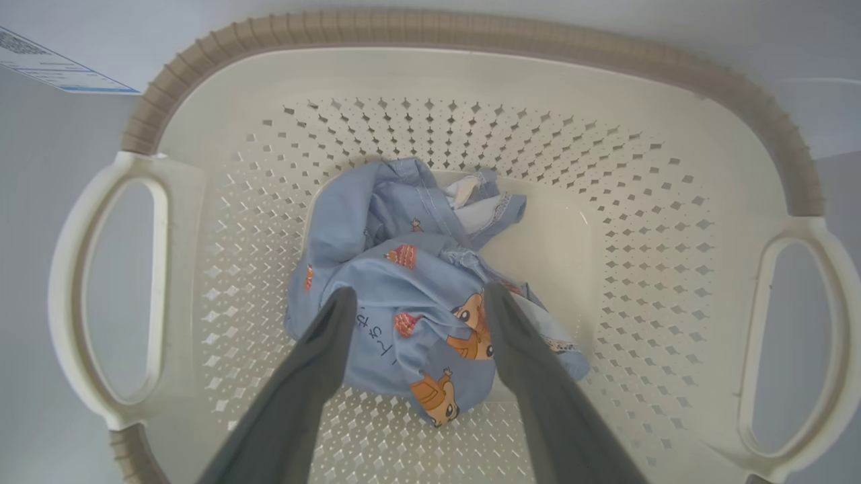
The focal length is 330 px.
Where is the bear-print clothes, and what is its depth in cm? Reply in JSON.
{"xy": [377, 269], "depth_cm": 21.2}
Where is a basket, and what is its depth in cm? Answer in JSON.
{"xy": [470, 33], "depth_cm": 12.8}
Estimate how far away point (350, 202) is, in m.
0.232
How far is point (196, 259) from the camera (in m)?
0.173
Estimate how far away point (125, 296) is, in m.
0.305
